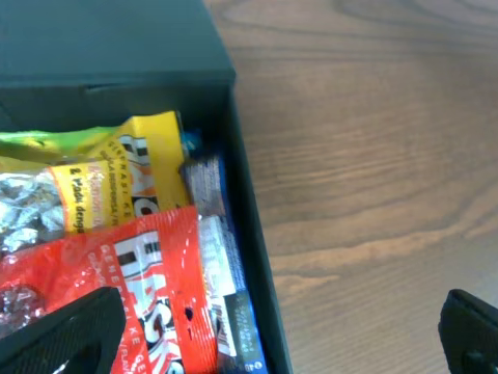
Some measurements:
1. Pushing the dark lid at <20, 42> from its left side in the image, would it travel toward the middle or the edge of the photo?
The middle.
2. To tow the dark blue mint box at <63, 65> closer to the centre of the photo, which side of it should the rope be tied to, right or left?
Right.
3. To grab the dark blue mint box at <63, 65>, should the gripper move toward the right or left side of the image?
Left.
